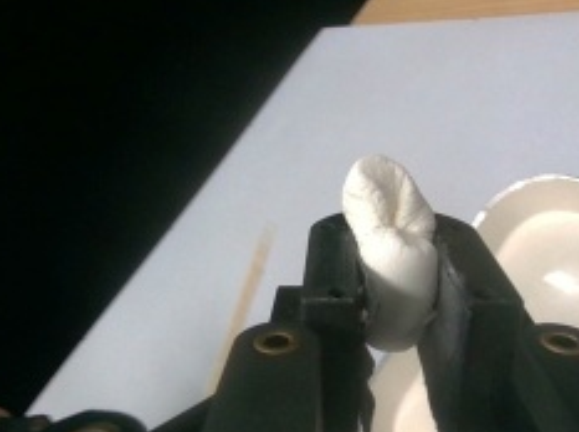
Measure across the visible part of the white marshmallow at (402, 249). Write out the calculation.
Physical size ≈ 1.3 cm
Endpoints: (359, 258), (432, 244)
Size in pixels = √((432 − 359)² + (258 − 244)²) = 74 px
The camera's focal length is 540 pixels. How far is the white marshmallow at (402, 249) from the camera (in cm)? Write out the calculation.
Distance from the camera = focal length × physical size ÷ size in pixels = 540 × 1.3 ÷ 74 = 9.5 cm
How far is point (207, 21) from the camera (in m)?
0.931
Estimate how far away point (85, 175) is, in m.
0.955
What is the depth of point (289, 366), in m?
0.067
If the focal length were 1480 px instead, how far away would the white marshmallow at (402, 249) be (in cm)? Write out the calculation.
Distance from the camera = focal length × physical size ÷ size in pixels = 1480 × 1.3 ÷ 74 = 26.0 cm
